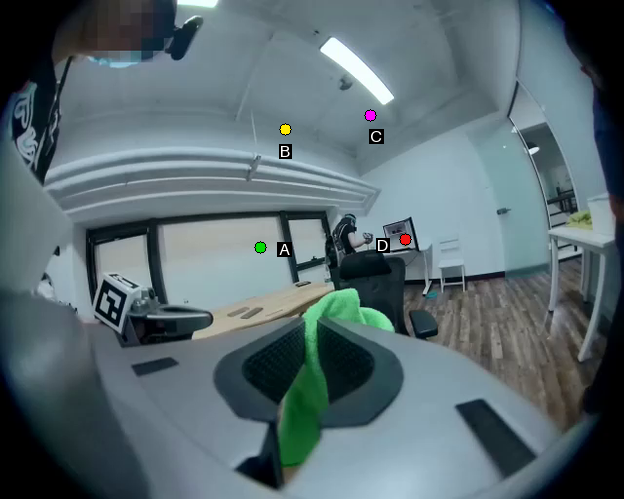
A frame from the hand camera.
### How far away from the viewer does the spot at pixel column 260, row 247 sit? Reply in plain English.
It's 6.3 ft away.

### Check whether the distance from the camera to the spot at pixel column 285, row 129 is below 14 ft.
yes

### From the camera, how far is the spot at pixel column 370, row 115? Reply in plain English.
6.8 ft.

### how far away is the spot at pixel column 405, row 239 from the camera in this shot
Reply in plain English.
Depth: 7.1 ft.

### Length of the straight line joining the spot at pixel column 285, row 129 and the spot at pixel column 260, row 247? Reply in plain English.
About 6.6 ft apart.

